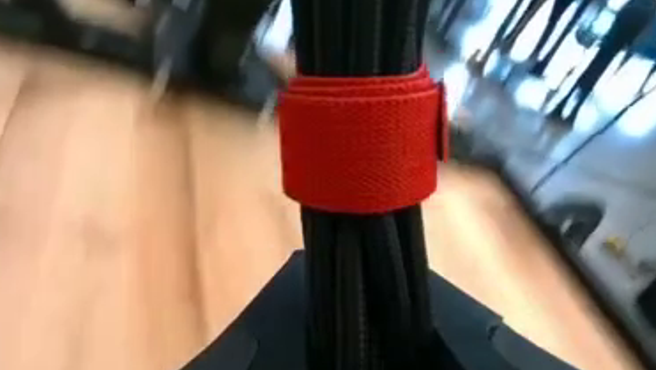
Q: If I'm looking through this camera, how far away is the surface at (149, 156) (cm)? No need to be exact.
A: 44 centimeters
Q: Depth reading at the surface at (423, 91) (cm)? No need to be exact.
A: 7 centimeters
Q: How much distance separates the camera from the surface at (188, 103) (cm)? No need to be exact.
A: 52 centimeters
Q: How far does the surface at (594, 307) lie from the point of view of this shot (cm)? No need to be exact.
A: 55 centimeters
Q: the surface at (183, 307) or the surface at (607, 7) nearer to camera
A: the surface at (183, 307)
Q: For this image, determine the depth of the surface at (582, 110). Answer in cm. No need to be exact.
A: 450 centimeters
